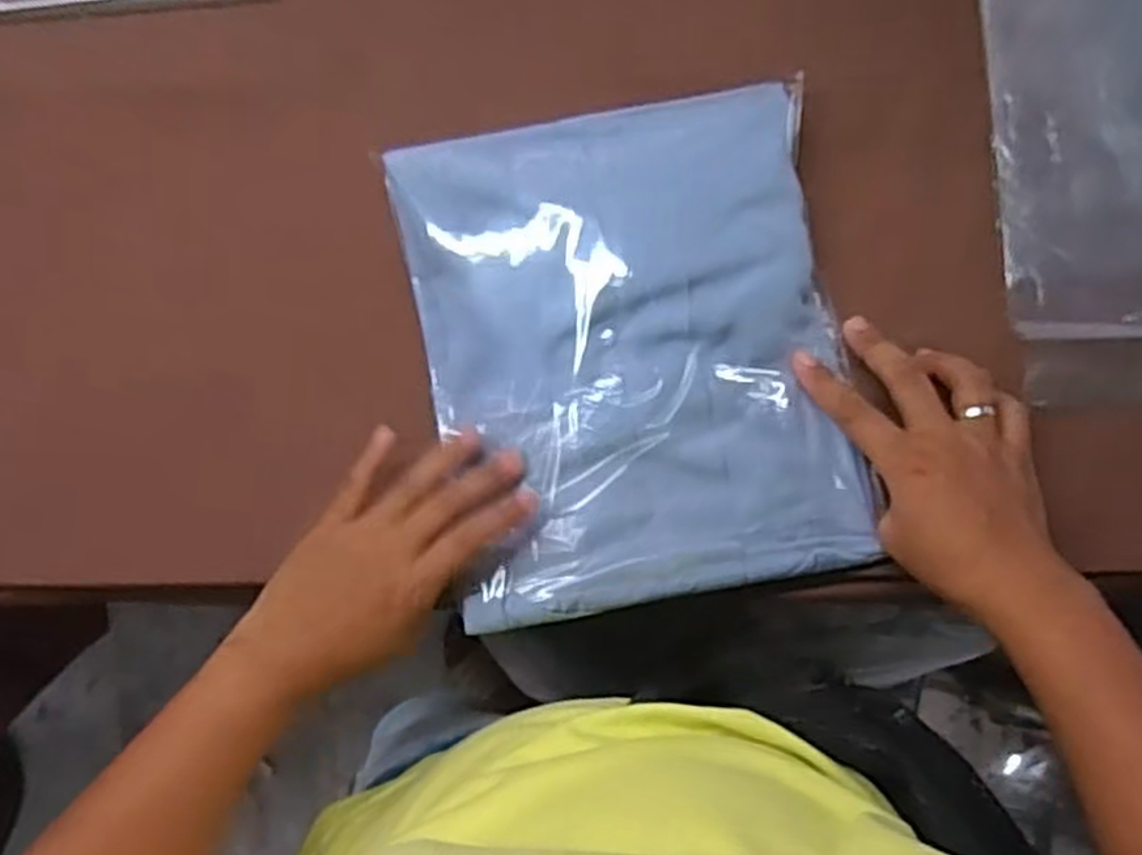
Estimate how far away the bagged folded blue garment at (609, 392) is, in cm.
47.6
